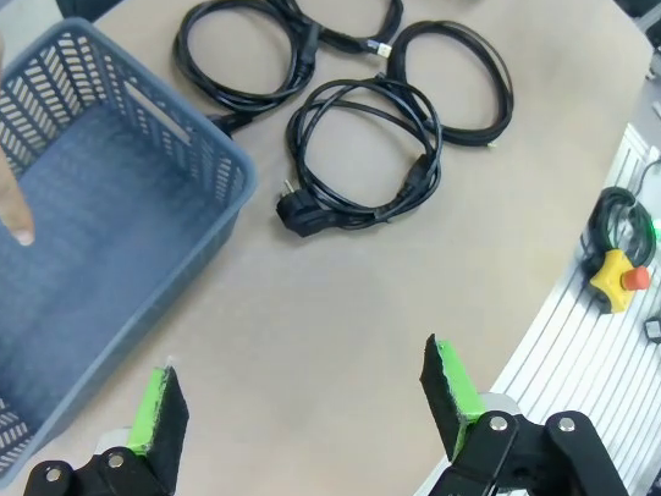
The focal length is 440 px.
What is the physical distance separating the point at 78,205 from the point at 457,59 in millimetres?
463

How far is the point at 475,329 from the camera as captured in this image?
1.444 feet

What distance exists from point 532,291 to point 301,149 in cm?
29.6

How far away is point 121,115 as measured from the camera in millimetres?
383

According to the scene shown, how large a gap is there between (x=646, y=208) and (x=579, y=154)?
31.5cm

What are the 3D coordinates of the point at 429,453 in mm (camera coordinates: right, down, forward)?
(101, 205, 403)

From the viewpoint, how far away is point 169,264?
38.1 centimetres

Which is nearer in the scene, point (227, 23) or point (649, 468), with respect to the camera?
point (227, 23)

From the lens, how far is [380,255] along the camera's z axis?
1.415 ft

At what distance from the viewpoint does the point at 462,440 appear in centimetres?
10.4

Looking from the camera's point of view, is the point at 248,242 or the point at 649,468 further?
the point at 649,468

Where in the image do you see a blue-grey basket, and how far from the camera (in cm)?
(66, 273), 35.7 cm

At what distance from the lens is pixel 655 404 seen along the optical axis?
65.2cm

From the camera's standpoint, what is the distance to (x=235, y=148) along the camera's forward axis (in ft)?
0.94

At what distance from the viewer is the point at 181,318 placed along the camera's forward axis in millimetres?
378

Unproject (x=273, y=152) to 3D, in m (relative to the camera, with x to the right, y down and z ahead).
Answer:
(-0.056, -0.095, 0.427)

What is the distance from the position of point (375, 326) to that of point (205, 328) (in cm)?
15.8

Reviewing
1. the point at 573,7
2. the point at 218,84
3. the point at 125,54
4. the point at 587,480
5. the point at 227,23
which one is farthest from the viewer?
the point at 573,7
